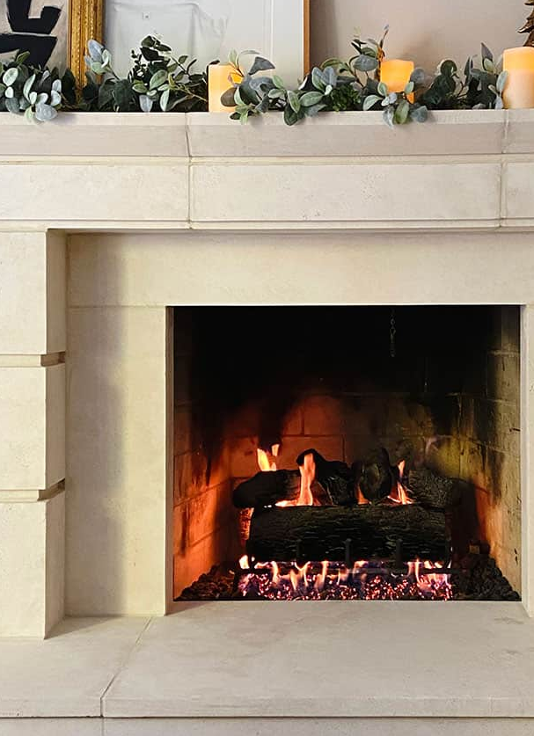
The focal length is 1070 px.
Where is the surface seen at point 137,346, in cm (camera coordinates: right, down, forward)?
(-28, -5, 234)

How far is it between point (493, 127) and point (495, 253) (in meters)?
0.33

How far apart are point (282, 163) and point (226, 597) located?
41.0 inches

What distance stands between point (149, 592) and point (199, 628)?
16 centimetres

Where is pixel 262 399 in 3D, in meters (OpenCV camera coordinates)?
(-0.01, 0.08, 2.75)

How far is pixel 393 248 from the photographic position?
2.25 meters

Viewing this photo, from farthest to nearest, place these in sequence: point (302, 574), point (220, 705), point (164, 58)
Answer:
point (302, 574) > point (164, 58) > point (220, 705)

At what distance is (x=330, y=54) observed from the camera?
2.24 meters

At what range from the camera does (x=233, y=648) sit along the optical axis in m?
2.10

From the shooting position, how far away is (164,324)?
233 centimetres

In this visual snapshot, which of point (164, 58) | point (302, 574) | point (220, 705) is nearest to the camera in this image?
point (220, 705)

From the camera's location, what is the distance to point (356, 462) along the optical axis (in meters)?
2.74

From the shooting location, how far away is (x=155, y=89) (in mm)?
2076

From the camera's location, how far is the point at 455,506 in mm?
2686

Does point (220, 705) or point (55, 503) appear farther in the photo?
point (55, 503)

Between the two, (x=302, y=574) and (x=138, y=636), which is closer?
(x=138, y=636)

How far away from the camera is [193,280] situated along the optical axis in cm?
232

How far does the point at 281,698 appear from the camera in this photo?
1.86 meters

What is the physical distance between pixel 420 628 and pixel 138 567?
62cm

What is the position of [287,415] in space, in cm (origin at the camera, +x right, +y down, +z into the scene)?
(5, 12, 275)

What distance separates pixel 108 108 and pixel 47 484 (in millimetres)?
761

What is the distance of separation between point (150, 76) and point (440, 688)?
1262 millimetres
